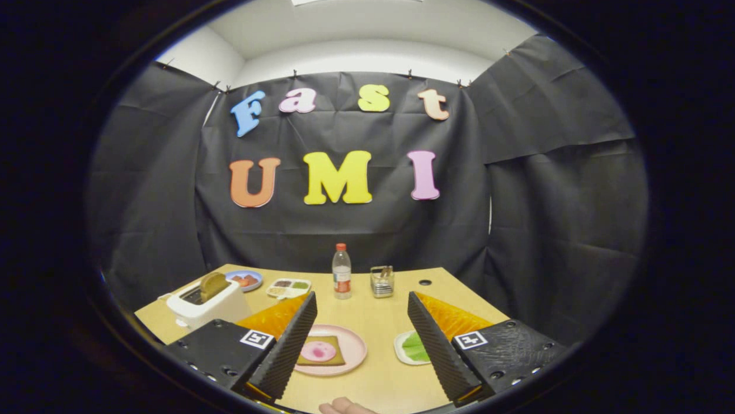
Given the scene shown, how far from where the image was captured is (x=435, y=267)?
39.85 inches

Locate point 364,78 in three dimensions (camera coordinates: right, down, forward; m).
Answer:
(-0.024, -0.986, 0.983)

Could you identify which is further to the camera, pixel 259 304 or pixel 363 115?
pixel 363 115

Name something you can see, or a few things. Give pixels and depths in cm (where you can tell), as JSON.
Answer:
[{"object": "pink plate", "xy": [355, 347], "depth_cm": 30.4}, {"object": "small white tray", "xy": [399, 348], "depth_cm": 30.6}, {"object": "small glass holder", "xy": [382, 281]}, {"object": "water bottle", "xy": [341, 271]}, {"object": "wooden table", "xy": [376, 312], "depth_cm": 49.7}, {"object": "white toaster", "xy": [208, 303]}]

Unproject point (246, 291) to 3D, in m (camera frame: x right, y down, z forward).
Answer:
(-0.463, 0.367, 0.541)

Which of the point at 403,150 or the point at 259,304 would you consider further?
the point at 403,150

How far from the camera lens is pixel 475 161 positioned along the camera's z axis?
96.8 cm

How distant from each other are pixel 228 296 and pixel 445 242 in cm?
104.2

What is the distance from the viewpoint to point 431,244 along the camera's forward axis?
1017mm

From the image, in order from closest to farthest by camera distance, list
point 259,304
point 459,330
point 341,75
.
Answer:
point 459,330
point 259,304
point 341,75

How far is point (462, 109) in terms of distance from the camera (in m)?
0.987

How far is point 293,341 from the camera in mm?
72

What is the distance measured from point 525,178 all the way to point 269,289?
1.276 meters

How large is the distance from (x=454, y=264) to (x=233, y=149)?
1.544 m

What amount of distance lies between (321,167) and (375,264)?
658 millimetres

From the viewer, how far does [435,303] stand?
4.42 inches

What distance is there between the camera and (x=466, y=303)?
49.0 cm

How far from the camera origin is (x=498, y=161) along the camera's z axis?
857mm
